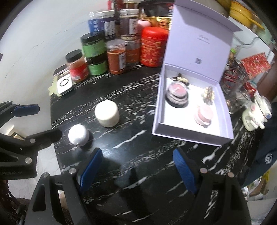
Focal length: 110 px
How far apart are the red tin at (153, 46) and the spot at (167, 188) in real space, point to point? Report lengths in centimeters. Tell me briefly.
Approximately 42.1 centimeters.
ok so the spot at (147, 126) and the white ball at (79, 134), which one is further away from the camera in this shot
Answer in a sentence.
My answer is the spot at (147, 126).
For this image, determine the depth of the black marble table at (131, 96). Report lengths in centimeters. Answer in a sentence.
The black marble table at (131, 96) sits about 31.1 centimeters away.
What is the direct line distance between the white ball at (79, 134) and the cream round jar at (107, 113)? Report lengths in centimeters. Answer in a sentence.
I'd say 8.1 centimeters.
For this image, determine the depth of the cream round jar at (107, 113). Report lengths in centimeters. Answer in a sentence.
That's 22.5 centimeters.
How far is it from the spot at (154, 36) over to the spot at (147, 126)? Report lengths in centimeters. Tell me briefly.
Approximately 29.2 centimeters.
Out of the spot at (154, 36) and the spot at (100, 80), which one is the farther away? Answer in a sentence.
The spot at (100, 80) is the farther one.
